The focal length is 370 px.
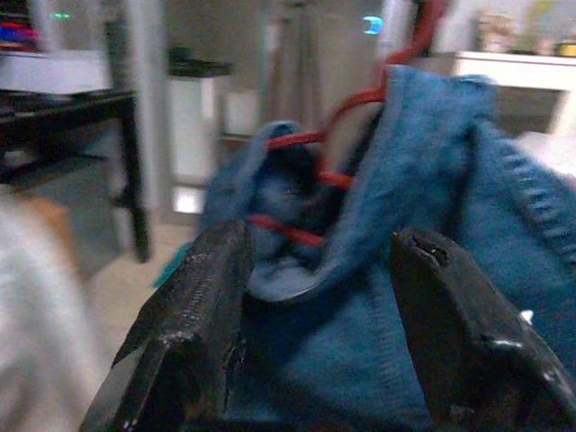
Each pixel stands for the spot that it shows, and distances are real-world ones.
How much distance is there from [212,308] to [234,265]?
16 mm

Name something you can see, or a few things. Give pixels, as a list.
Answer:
- red hanger [364, 96]

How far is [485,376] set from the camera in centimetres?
6.1

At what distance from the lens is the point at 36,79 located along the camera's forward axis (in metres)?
0.870

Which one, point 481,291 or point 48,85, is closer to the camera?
point 481,291

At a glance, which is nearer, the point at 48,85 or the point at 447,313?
the point at 447,313

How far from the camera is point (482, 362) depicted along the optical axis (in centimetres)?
6.1

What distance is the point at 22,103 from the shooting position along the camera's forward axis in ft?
2.744

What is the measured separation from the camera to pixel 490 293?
0.069m

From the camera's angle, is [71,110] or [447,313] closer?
[447,313]

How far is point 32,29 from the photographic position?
86.2cm

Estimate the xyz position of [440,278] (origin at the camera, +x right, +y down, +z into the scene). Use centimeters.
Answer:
(2.9, 1.3, 7.3)

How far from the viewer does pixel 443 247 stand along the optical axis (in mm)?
84

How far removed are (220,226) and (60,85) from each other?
102.9 centimetres

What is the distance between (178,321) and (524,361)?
0.056 meters

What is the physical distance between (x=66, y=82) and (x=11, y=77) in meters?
0.115

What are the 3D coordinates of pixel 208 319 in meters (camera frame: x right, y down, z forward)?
(-0.015, 0.018, 0.063)

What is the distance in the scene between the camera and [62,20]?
2.922 feet
